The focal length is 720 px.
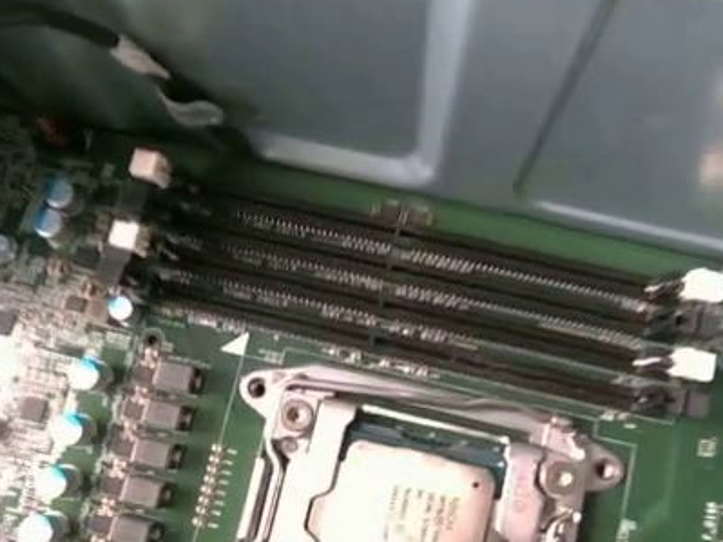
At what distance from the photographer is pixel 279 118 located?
0.193 meters

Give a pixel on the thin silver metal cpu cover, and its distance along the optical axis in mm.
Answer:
(414, 421), 184 mm

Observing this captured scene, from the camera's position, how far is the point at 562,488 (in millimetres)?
178

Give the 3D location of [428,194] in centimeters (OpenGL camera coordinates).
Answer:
(1.9, 2.1, -20.5)

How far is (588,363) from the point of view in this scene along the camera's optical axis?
7.45 inches

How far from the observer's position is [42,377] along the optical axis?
0.196 metres

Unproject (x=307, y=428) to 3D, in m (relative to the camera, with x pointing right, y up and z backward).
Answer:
(-0.014, -0.041, -0.185)

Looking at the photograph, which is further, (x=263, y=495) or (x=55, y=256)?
(x=55, y=256)

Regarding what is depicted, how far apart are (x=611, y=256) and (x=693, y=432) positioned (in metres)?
0.052

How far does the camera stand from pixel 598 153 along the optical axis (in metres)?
0.160

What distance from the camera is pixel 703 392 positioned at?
17.2 centimetres

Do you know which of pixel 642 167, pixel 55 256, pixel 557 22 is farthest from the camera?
pixel 55 256

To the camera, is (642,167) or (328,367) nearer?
(642,167)

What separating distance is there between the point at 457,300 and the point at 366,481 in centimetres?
5.4

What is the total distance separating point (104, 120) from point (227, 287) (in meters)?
0.061

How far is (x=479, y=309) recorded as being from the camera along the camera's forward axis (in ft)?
0.637

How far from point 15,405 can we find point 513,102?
152 millimetres

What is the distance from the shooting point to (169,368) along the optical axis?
0.189 metres
